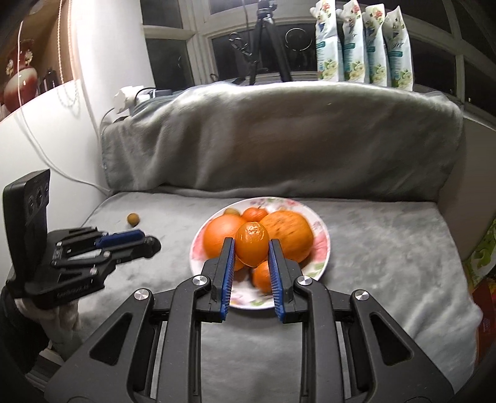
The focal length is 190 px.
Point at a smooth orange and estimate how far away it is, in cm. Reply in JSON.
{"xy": [286, 225], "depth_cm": 20.7}
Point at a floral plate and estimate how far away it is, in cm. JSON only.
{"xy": [245, 297], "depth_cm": 18.4}
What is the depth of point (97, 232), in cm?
17.1
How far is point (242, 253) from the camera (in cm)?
11.4
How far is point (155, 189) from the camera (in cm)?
44.0
